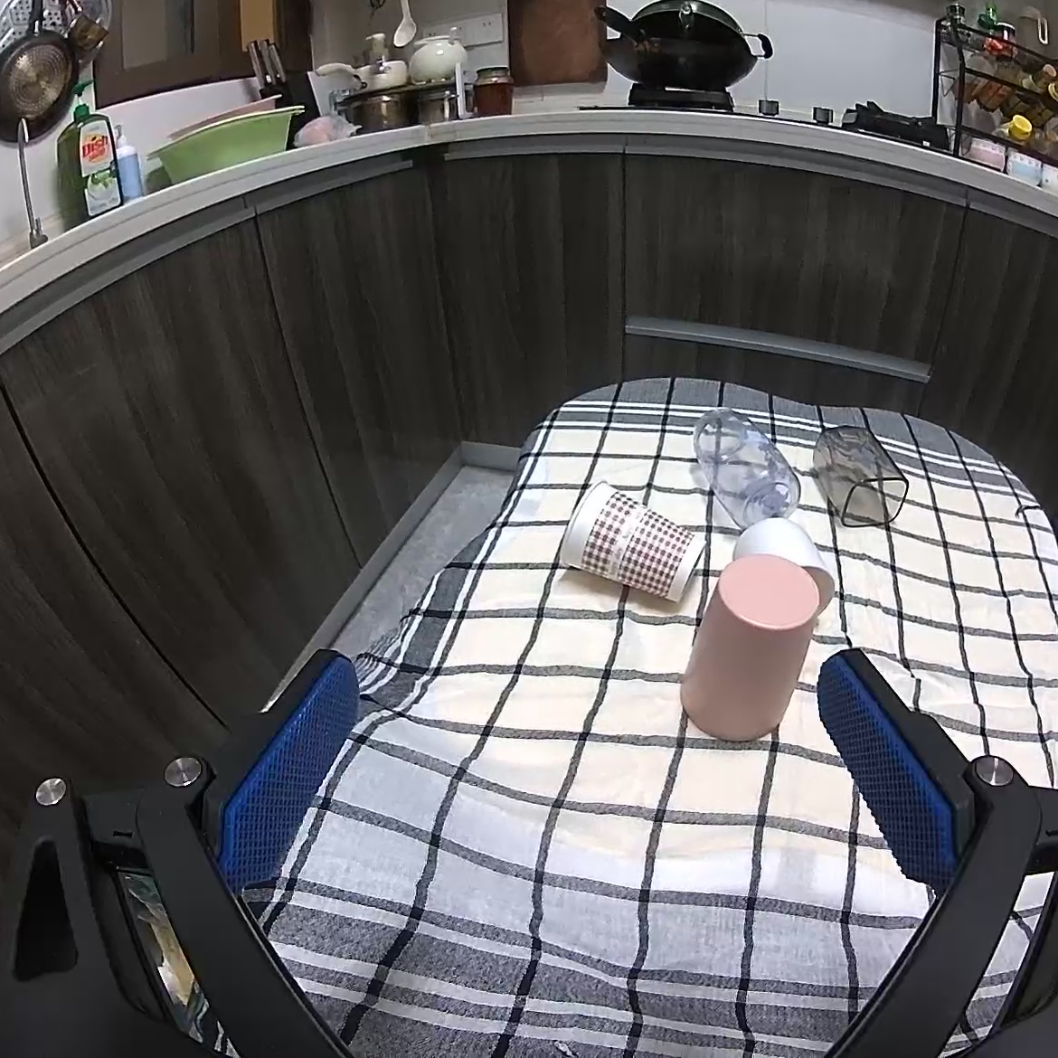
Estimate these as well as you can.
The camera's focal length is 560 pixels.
1. Which side of the photo is the plain white cup seen at (772, 537) on, left or right?
right
2. Does `assert z(the pink cup seen at (752, 639)) >= z(the houndstooth paper cup seen at (617, 537))` pass, with z the distance along the camera's optical axis?
no
